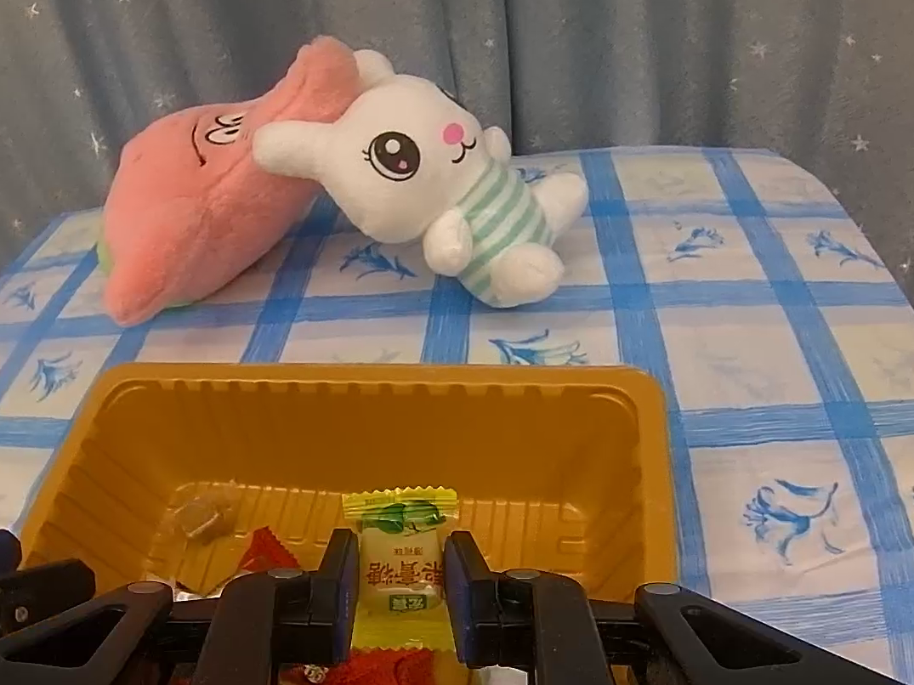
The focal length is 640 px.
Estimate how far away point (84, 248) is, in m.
0.568
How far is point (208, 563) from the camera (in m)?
0.296
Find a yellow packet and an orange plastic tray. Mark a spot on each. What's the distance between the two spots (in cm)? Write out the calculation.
Yellow packet: at (400, 525), depth ≈ 14.7 cm
Orange plastic tray: at (555, 460), depth ≈ 27.0 cm
Offset across the image ≈ 6.7 cm
Depth offset = 27.0 - 14.7 = 12.3 cm
Straight-line distance = √(offset across the image² + depth offset²) = √(6.7² + 12.3²) = 14.0 cm
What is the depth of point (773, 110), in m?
0.513
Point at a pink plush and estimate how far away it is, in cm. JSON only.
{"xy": [191, 211], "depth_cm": 37.5}
